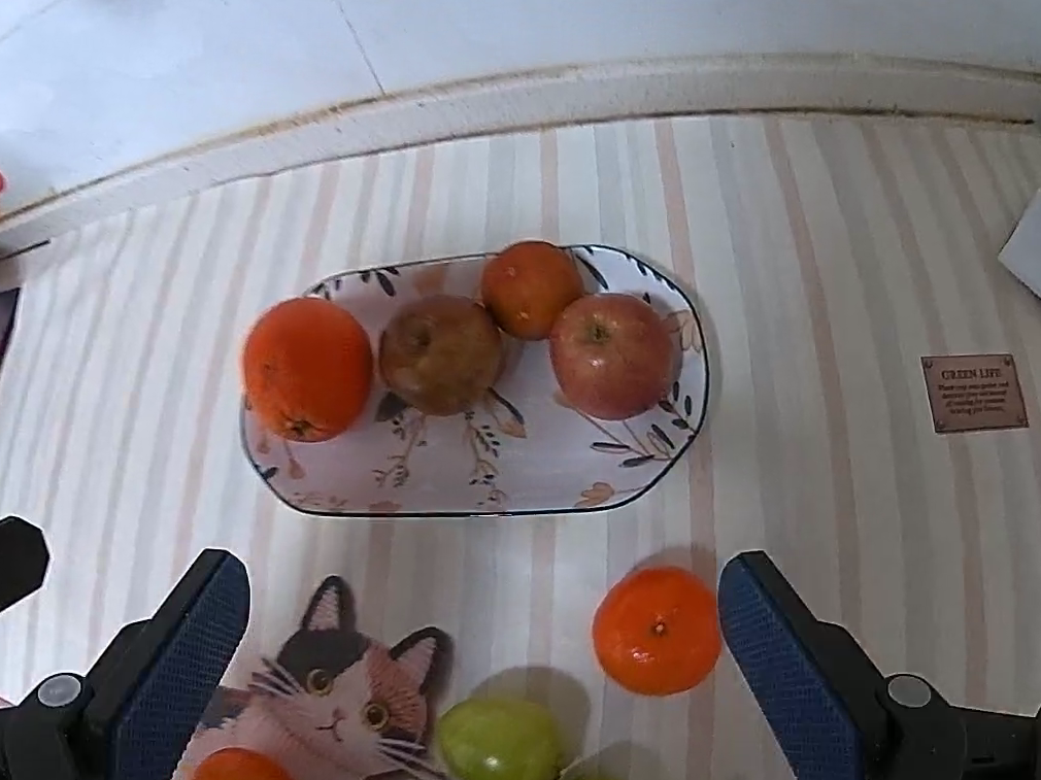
Q1. How wide do my fingers need to spread to hold the reddish apple seen at [608, 345] in centimetres?
A1. 6

Q2. Quick one: depth of the green apple seen at [499, 745] in centimetres?
A2. 26

Q3. How wide is the orange fruit seen at [305, 364], so I know how far to open the claw in centimetres?
A3. 7

Q4. From the camera's point of view, is the reddish apple seen at [608, 345] or the patterned plate farther away?
A4. patterned plate

Q5. What distance separates the orange fruit seen at [305, 364] from the camera in centimetres?
A5. 32

